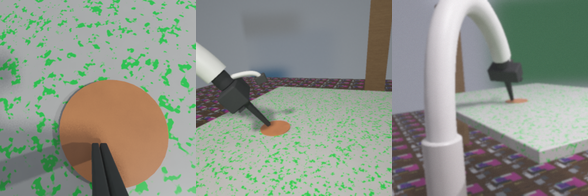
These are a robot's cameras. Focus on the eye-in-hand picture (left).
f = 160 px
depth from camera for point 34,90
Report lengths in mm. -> 161 mm
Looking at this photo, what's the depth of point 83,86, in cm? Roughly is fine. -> 16 cm
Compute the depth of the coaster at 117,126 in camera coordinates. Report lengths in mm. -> 147 mm
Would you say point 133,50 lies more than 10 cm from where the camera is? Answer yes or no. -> yes
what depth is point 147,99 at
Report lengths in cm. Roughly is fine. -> 16 cm
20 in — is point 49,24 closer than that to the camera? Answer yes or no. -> yes
